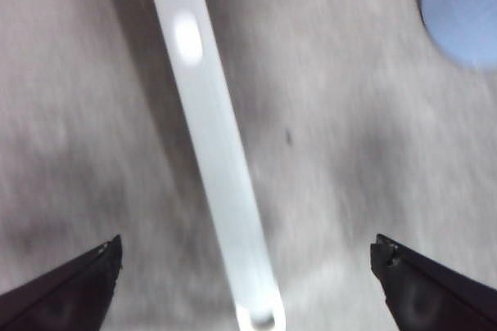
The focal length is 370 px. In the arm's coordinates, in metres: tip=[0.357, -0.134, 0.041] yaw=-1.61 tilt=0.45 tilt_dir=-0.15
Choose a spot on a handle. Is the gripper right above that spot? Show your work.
Handle: pixel (219, 165)
Where the gripper would land: (246, 244)
Offset right in the picture ≈ -0.011 m
Offset up in the picture ≈ 0.032 m
Picture right, in the arm's axes = (cos(yaw), sin(yaw)) = (cos(-1.61), sin(-1.61)) = (-0.039, -0.999)
Picture up, in the arm's axes = (-sin(yaw), cos(yaw)) = (0.999, -0.039)
Move = offset right · picture right + offset up · picture up = -0.011 · (-0.039, -0.999) + 0.032 · (0.999, -0.039) = (0.032, 0.010) m
Target = tip + move = (0.357, -0.134) + (0.032, 0.010) = (0.389, -0.124) m
Length of the move = √(0.032² + 0.010²) = 0.034 m
Lined up (within 0.02 m)? 0.034 ≥ 0.02, so no
